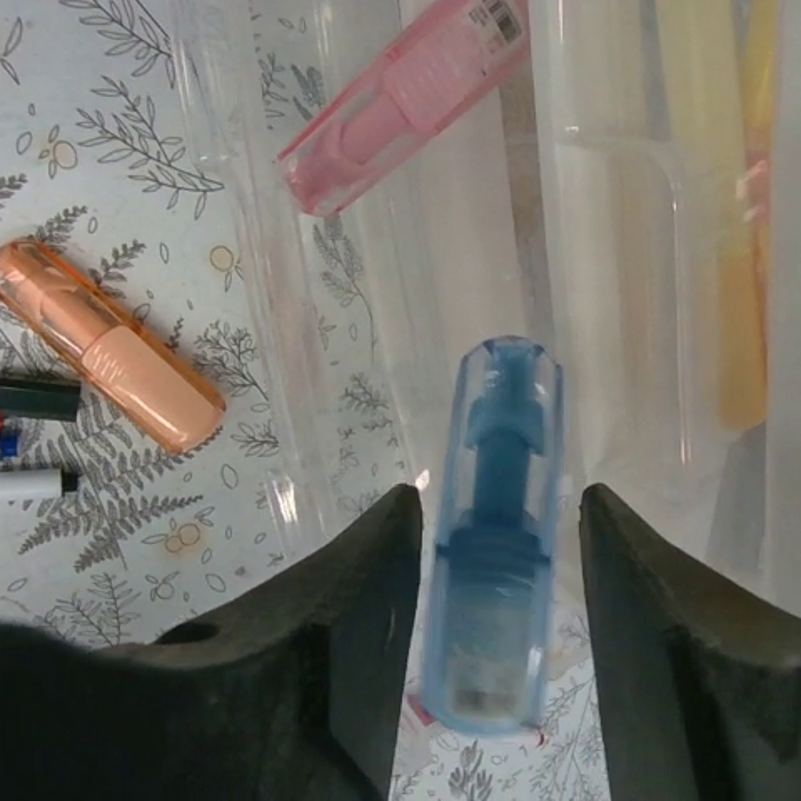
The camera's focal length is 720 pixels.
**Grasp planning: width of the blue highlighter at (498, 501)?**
Somewhere near 23 millimetres.

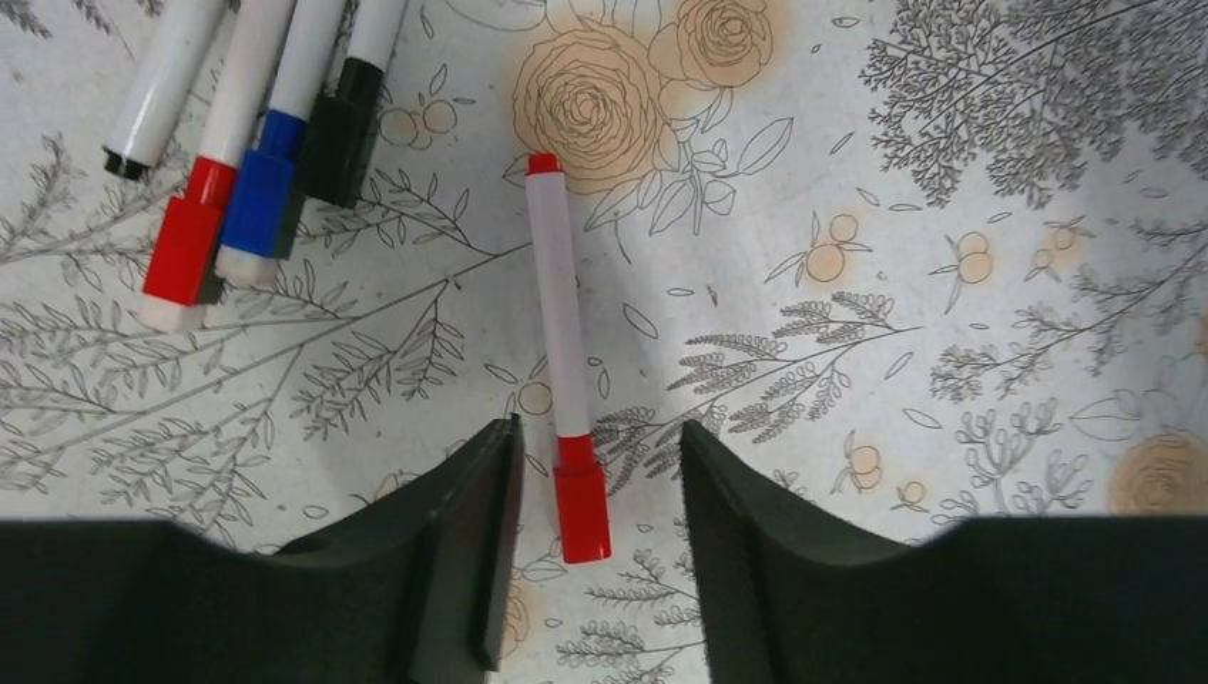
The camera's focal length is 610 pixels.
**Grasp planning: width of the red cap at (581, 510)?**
Somewhere near 13 millimetres.

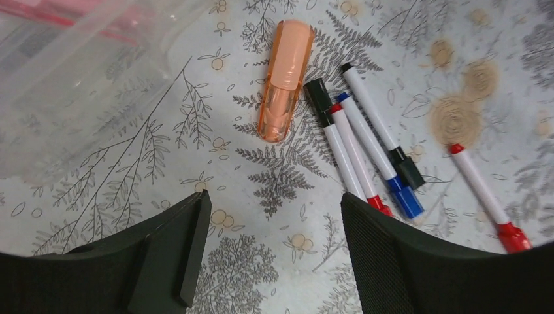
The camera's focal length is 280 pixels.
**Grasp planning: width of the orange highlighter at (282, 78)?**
Somewhere near 25 millimetres.

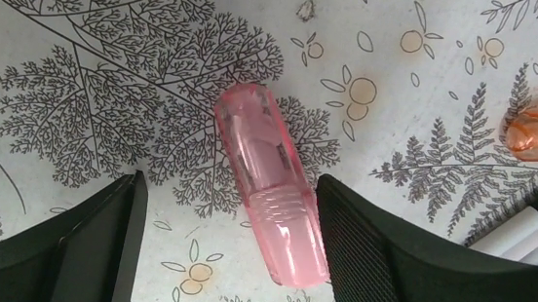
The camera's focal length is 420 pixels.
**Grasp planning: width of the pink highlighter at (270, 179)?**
Somewhere near 25 millimetres.

